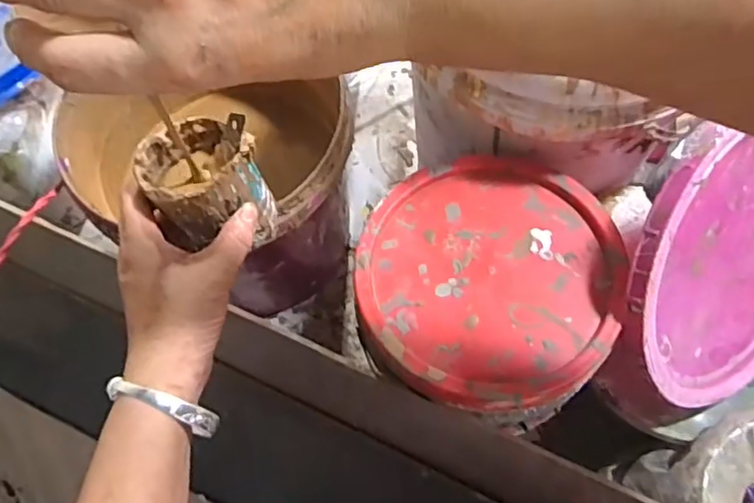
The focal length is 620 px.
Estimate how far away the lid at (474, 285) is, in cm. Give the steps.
Endpoints: (354, 282), (627, 282)
Actual size ≈ 19.1 cm
Size in the image = 627 - 354 = 273 px
Depth = focal length * actual size / size in the image = 620 * 19.1 / 273 = 43.4 cm
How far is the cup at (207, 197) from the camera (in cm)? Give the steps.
Endpoints: (136, 183), (267, 184)
Actual size ≈ 8.3 cm
Size in the image = sqrt((267 - 136)^2 + (184 - 183)^2) = 131 px
Depth = focal length * actual size / size in the image = 620 * 8.3 / 131 = 39.3 cm
